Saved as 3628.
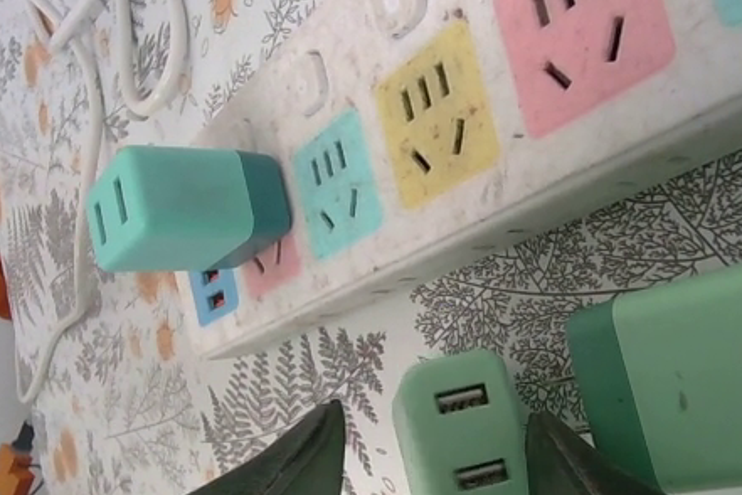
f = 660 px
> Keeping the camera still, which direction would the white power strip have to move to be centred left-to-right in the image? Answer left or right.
left
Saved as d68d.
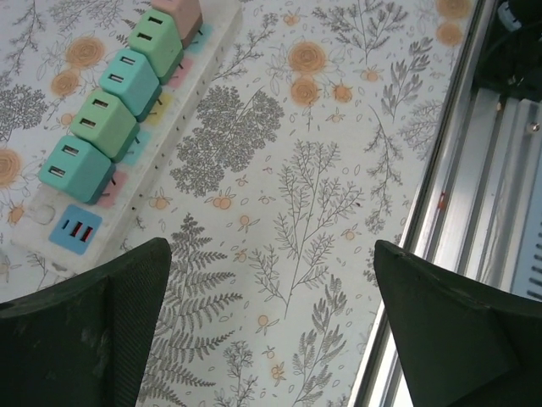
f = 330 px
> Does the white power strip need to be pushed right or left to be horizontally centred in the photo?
right
